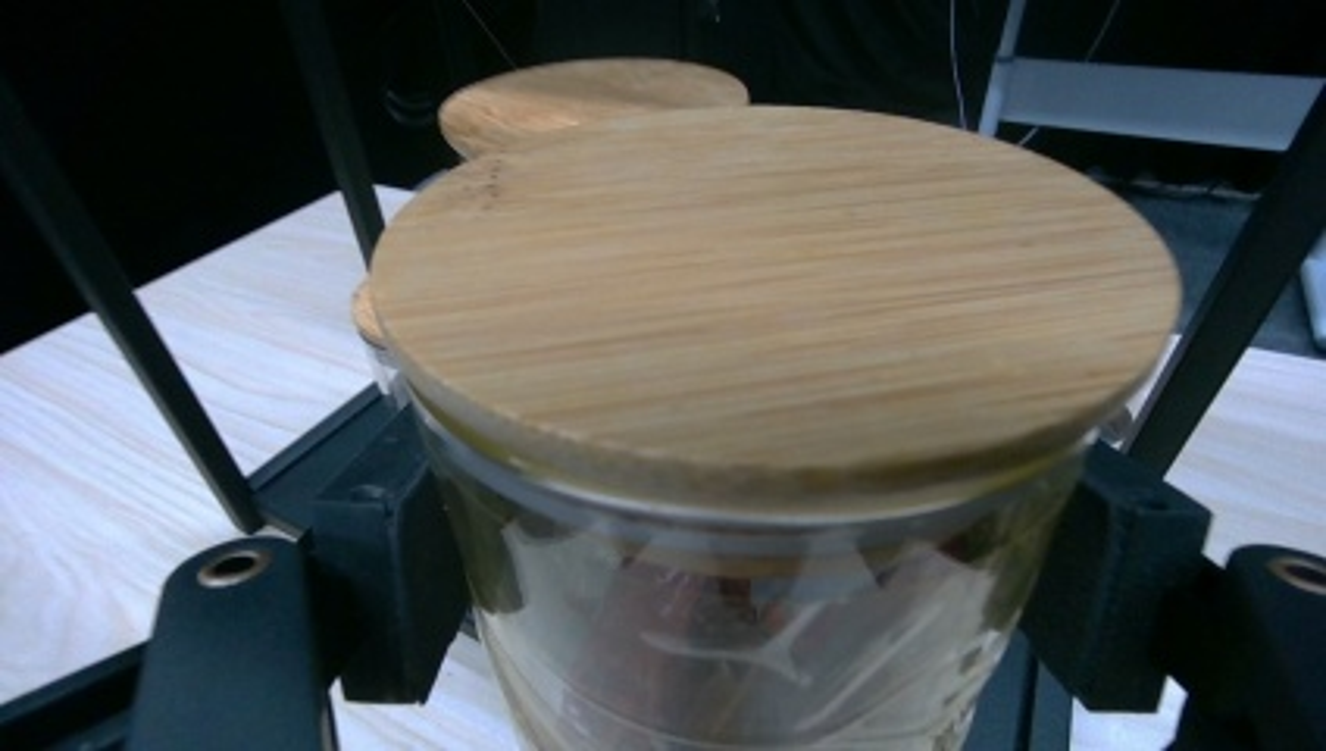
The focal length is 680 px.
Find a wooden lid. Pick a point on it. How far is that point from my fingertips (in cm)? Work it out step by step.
Where the fingertips would meet: pixel (715, 414), depth ≈ 11.2 cm
Wooden lid: pixel (752, 308), depth ≈ 5.4 cm
Ahead = object depth − fingertip depth = 5.4 − 11.2 = -5.8 cm
Right of the fingertips ≈ -0.2 cm
Down from the fingertips ≈ -1.2 cm
Total distance = √(ahead² + right² + down²) = √((-5.8)² + (-0.2)² + (-1.2)²) = 5.9 cm
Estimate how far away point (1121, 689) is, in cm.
6.9
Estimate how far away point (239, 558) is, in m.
0.065
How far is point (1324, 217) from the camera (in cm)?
12.9
